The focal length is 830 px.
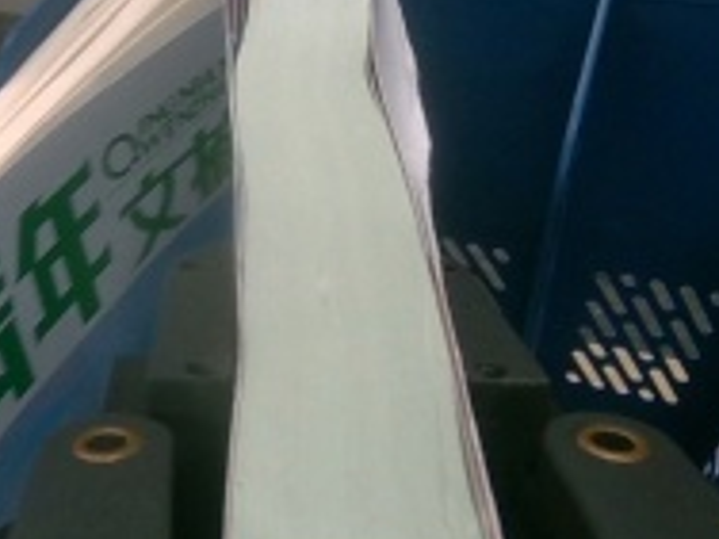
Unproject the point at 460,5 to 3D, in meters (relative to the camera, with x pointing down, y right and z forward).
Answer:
(-0.084, 0.031, 0.269)

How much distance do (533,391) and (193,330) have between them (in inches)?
1.31

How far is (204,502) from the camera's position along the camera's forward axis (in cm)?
7.6

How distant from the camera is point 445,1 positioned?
0.269m

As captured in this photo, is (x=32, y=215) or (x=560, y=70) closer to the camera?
(x=32, y=215)

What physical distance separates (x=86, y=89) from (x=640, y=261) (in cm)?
21.8

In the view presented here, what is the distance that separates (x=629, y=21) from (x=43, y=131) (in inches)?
6.88

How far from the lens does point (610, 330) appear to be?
14.80 inches

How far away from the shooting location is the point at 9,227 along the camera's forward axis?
22.5cm

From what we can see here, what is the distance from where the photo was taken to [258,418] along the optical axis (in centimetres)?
7.5

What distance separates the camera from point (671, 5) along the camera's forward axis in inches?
9.91

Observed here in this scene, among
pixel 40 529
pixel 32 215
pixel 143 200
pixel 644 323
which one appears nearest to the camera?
pixel 40 529

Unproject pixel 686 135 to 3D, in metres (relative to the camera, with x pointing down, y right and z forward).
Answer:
(-0.043, 0.103, 0.285)

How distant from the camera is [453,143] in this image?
1.031ft

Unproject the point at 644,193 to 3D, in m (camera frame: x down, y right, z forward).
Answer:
(-0.027, 0.098, 0.309)

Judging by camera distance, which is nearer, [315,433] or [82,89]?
[315,433]

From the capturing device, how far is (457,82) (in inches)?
11.48

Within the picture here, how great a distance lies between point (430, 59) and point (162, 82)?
3.60 inches

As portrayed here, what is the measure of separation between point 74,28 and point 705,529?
0.242 metres

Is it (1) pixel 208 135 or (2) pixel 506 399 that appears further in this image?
(1) pixel 208 135

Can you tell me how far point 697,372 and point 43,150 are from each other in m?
0.287

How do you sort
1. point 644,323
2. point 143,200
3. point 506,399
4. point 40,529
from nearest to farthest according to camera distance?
point 40,529 < point 506,399 < point 143,200 < point 644,323

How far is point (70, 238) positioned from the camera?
0.819 ft
